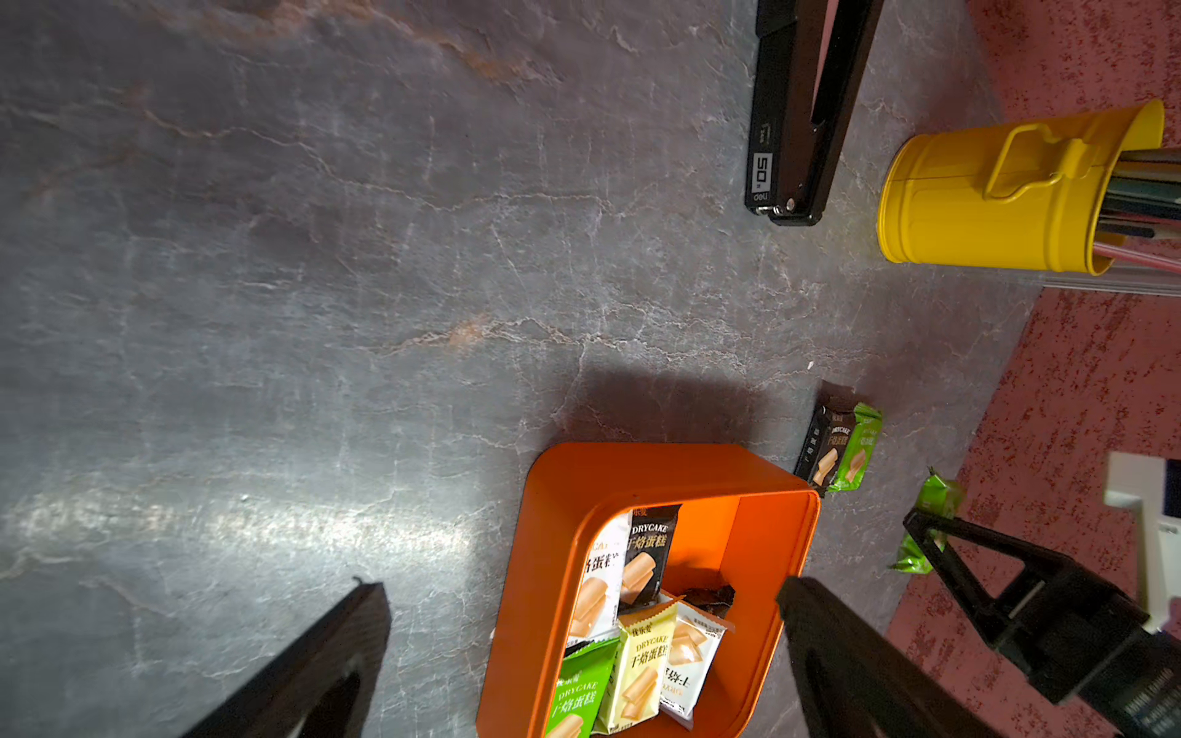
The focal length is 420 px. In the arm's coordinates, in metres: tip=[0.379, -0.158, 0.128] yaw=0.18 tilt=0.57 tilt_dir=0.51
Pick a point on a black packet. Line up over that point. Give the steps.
Black packet: pixel (654, 521)
Where the gripper would land: (454, 418)
Gap right in the picture ≈ 0.108 m
Gap up in the picture ≈ -0.082 m
Picture right, in the arm's axes = (cos(yaw), sin(yaw)) = (cos(0.18), sin(0.18)) = (0.984, 0.179)
Picture up, in the arm's axes = (-sin(yaw), cos(yaw)) = (-0.179, 0.984)
Move = gap right × picture right + gap up × picture up = 0.108 × (0.984, 0.179) + (-0.082) × (-0.179, 0.984) = (0.121, -0.061) m
Goal = tip + move = (0.379, -0.158) + (0.121, -0.061) = (0.500, -0.219) m
Distance to move = √(0.121² + (-0.061)²) = 0.136 m
Already lined up (within 0.02 m)? 0.136 ≥ 0.02, so no
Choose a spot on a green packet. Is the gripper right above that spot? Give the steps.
Green packet: pixel (941, 495)
Where the gripper would land: (454, 418)
Gap right in the picture ≈ 0.319 m
Gap up in the picture ≈ -0.097 m
Picture right, in the arm's axes = (cos(yaw), sin(yaw)) = (cos(0.18), sin(0.18)) = (0.984, 0.179)
Picture up, in the arm's axes = (-sin(yaw), cos(yaw)) = (-0.179, 0.984)
Move = gap right × picture right + gap up × picture up = 0.319 × (0.984, 0.179) + (-0.097) × (-0.179, 0.984) = (0.331, -0.038) m
Goal = tip + move = (0.379, -0.158) + (0.331, -0.038) = (0.710, -0.196) m
Distance to move = √(0.331² + (-0.038)²) = 0.333 m
Lined up (within 0.02 m)? 0.333 ≥ 0.02, so no
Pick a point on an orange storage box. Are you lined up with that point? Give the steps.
Orange storage box: pixel (748, 508)
Where the gripper would land: (454, 418)
Gap right in the picture ≈ 0.206 m
Gap up in the picture ≈ -0.112 m
Picture right, in the arm's axes = (cos(yaw), sin(yaw)) = (cos(0.18), sin(0.18)) = (0.984, 0.179)
Picture up, in the arm's axes = (-sin(yaw), cos(yaw)) = (-0.179, 0.984)
Move = gap right × picture right + gap up × picture up = 0.206 × (0.984, 0.179) + (-0.112) × (-0.179, 0.984) = (0.223, -0.073) m
Goal = tip + move = (0.379, -0.158) + (0.223, -0.073) = (0.602, -0.231) m
Distance to move = √(0.223² + (-0.073)²) = 0.235 m
Lined up (within 0.02 m)? 0.235 ≥ 0.02, so no
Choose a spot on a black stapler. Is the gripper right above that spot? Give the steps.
Black stapler: pixel (801, 109)
Where the gripper would land: (454, 418)
Gap right in the picture ≈ 0.186 m
Gap up in the picture ≈ 0.134 m
Picture right, in the arm's axes = (cos(yaw), sin(yaw)) = (cos(0.18), sin(0.18)) = (0.984, 0.179)
Picture up, in the arm's axes = (-sin(yaw), cos(yaw)) = (-0.179, 0.984)
Move = gap right × picture right + gap up × picture up = 0.186 × (0.984, 0.179) + 0.134 × (-0.179, 0.984) = (0.159, 0.165) m
Goal = tip + move = (0.379, -0.158) + (0.159, 0.165) = (0.538, 0.007) m
Distance to move = √(0.159² + 0.165²) = 0.229 m
Lined up (within 0.02 m)? 0.229 ≥ 0.02, so no
